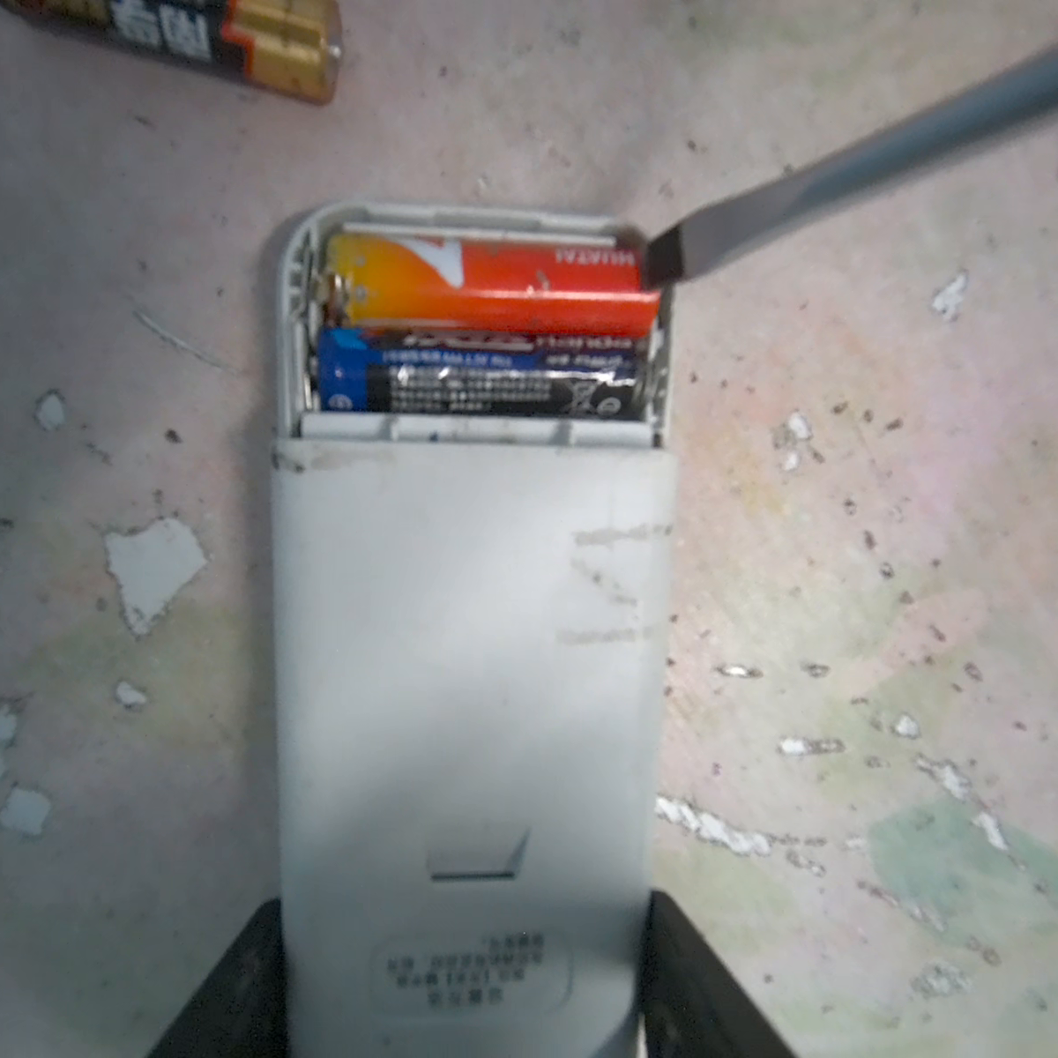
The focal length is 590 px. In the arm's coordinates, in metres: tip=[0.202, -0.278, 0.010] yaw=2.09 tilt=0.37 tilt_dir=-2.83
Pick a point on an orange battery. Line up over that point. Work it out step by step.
Orange battery: at (404, 280)
Spot straight below the gripper: (454, 922)
Error right in the picture ≈ -0.008 m
Error up in the picture ≈ 0.087 m
Picture right, in the arm's axes = (cos(yaw), sin(yaw)) = (cos(2.09), sin(2.09)) = (-0.496, 0.868)
Picture up, in the arm's axes = (-sin(yaw), cos(yaw)) = (-0.868, -0.496)
Move = error right × picture right + error up × picture up = -0.008 × (-0.496, 0.868) + 0.087 × (-0.868, -0.496) = (-0.072, -0.050) m
Goal = tip + move = (0.202, -0.278) + (-0.072, -0.050) = (0.130, -0.328) m
Distance to move = √((-0.072)² + (-0.050)²) = 0.088 m
Lined up already (within 0.02 m)? 0.088 ≥ 0.02, so no
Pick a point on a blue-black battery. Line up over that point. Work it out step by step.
Blue-black battery: at (409, 372)
Spot straight below the gripper: (454, 922)
Error right in the picture ≈ -0.007 m
Error up in the picture ≈ 0.077 m
Picture right, in the arm's axes = (cos(yaw), sin(yaw)) = (cos(2.09), sin(2.09)) = (-0.496, 0.868)
Picture up, in the arm's axes = (-sin(yaw), cos(yaw)) = (-0.868, -0.496)
Move = error right × picture right + error up × picture up = -0.007 × (-0.496, 0.868) + 0.077 × (-0.868, -0.496) = (-0.063, -0.044) m
Goal = tip + move = (0.202, -0.278) + (-0.063, -0.044) = (0.139, -0.322) m
Distance to move = √((-0.063)² + (-0.044)²) = 0.077 m
Lined up already (within 0.02 m)? 0.077 ≥ 0.02, so no
